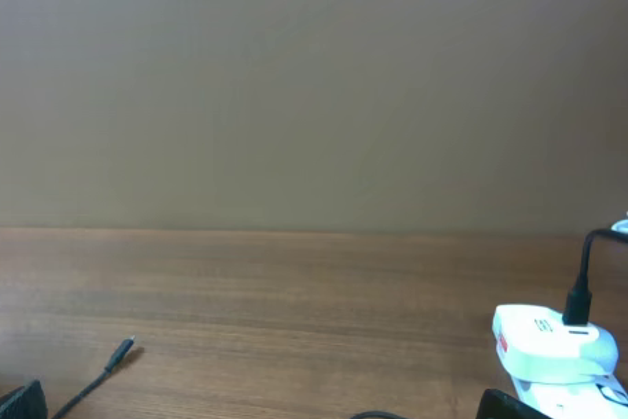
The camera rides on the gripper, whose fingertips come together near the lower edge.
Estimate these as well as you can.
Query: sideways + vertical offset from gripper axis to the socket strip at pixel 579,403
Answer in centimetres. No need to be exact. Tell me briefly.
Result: Shift 21 cm to the right and 14 cm down.
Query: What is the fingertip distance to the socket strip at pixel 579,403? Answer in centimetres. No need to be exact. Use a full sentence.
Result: The socket strip at pixel 579,403 is located 29 cm from the end effector's fingertips.
